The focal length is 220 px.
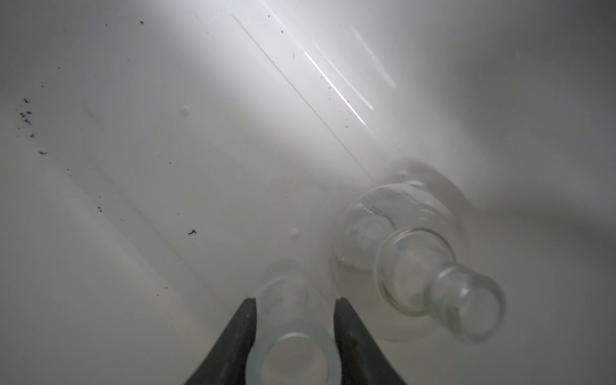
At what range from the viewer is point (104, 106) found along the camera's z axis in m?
0.150

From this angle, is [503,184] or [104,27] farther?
[503,184]

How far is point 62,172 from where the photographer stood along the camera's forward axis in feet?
0.485

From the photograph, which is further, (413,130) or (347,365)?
(413,130)

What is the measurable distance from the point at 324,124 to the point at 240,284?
4.95 inches

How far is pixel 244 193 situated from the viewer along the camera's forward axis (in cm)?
15.6

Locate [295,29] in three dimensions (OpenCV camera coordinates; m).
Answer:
(-0.001, -0.109, 0.158)

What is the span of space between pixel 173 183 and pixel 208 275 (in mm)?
66

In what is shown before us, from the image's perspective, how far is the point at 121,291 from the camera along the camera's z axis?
0.151 m

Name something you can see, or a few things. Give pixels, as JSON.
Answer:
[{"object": "flask", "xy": [409, 254]}, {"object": "beaker", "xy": [292, 332]}]

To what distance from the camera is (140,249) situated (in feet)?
0.498

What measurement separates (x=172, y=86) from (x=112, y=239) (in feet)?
0.357

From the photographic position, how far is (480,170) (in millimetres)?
171

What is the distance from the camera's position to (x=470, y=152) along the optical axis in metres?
0.170

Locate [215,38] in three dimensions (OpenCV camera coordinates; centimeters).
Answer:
(-5.8, -10.0, 15.5)

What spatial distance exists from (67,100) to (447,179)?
0.280 m

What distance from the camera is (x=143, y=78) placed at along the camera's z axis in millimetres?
151

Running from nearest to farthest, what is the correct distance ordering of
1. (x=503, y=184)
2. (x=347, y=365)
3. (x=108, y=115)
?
1. (x=347, y=365)
2. (x=108, y=115)
3. (x=503, y=184)
